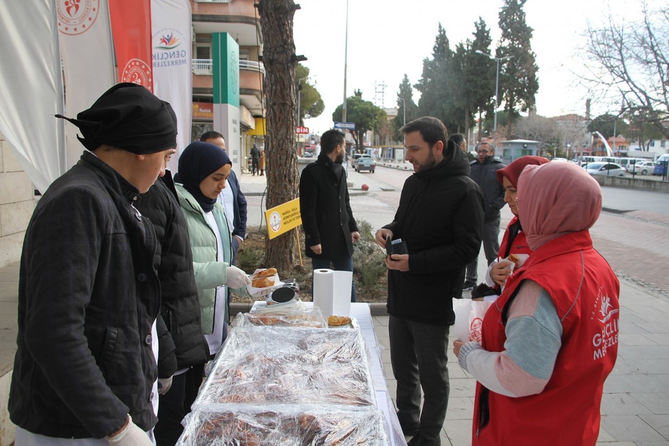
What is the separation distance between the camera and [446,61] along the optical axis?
53938 millimetres

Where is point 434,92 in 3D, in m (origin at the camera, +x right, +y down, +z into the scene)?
(12.48, -16.31, 57.28)

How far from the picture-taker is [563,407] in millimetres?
1558

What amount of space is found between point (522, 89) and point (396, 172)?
653 inches

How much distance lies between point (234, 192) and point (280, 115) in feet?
5.76

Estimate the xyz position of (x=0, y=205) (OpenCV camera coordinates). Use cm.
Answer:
(-372, -20, 509)

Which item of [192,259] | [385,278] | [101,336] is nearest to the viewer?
[101,336]

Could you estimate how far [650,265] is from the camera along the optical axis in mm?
8594

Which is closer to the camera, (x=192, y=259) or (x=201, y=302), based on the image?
(x=192, y=259)

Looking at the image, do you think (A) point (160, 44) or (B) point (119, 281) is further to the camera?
(A) point (160, 44)

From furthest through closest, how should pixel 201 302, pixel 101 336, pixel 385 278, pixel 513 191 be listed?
pixel 385 278 → pixel 513 191 → pixel 201 302 → pixel 101 336

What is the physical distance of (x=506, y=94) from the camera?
47812mm

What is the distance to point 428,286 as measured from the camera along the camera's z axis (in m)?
2.74

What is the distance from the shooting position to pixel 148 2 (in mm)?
4109

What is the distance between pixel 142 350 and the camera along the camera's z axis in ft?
4.76

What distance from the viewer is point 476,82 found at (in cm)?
4838

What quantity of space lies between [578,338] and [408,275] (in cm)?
135

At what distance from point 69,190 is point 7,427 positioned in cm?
238

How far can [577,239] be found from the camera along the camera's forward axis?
157 centimetres

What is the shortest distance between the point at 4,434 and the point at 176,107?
11.7 feet

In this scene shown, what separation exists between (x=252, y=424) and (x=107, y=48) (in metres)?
3.32

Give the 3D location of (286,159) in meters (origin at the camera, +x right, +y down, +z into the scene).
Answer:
(-0.69, -0.91, 6.52)

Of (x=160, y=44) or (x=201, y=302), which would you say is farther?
(x=160, y=44)
